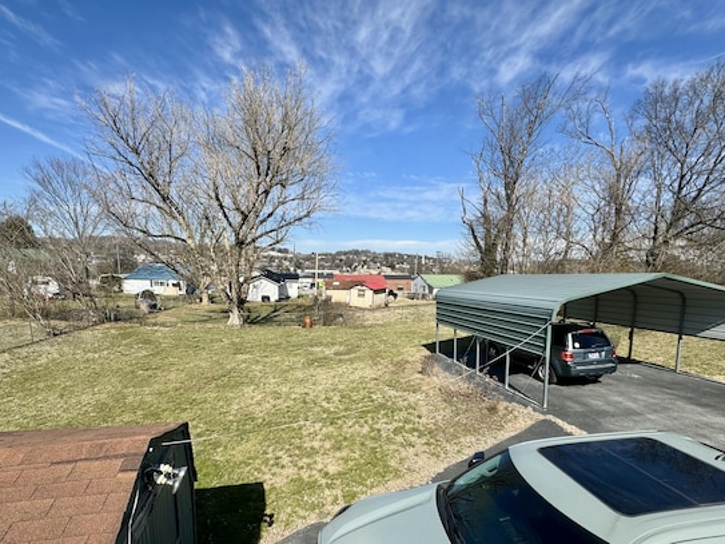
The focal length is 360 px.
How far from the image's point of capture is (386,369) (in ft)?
36.8

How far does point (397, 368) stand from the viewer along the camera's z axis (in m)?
11.4

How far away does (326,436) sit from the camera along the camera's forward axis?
678 centimetres

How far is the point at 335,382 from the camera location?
993cm

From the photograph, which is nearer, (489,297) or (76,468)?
(76,468)

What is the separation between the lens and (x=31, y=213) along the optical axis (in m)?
22.5

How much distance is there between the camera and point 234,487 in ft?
17.5

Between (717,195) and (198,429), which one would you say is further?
(717,195)

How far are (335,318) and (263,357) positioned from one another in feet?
36.9

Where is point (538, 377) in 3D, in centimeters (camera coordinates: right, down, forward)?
(479, 289, 1014)

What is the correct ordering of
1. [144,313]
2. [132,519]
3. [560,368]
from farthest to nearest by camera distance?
1. [144,313]
2. [560,368]
3. [132,519]

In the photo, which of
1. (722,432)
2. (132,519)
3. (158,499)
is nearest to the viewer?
(132,519)

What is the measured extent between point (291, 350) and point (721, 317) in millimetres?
12697

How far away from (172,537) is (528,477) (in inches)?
118

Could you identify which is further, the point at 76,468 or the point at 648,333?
the point at 648,333

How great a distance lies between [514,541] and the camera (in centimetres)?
222

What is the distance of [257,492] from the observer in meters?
5.19

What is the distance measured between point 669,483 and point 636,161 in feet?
77.7

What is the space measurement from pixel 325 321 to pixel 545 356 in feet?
56.2

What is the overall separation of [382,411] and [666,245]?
18.8 m

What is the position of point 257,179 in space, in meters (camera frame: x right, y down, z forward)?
(-5.51, -4.78, 18.49)

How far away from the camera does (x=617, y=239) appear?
20433mm

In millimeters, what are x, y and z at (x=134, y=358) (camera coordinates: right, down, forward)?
(-8314, 3149, 12728)
